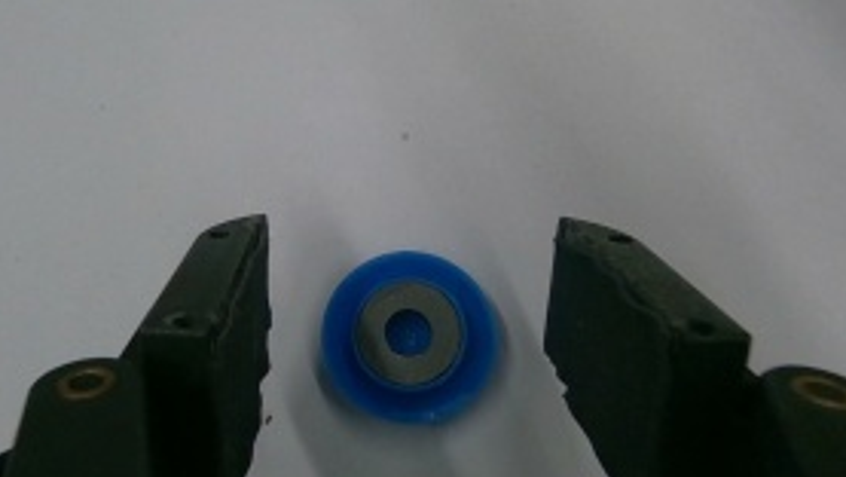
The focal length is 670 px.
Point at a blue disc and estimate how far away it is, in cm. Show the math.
Pixel: (419, 377)
Endpoints: (323, 320), (494, 354)
Size in pixels = √((494 - 323)² + (354 - 320)²) = 174 px
Actual size ≈ 3.0 cm
Depth = focal length × actual size / size in pixels = 670 × 3.0 / 174 = 11.6 cm
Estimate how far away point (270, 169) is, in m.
0.135
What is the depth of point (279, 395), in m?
0.119
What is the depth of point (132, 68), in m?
0.147
